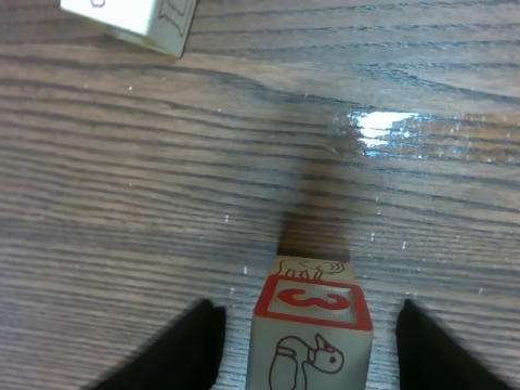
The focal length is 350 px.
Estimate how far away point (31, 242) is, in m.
0.153
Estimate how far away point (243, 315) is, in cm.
14.9
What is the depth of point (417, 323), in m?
0.076
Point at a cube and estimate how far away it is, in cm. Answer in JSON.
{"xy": [312, 329], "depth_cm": 8.5}
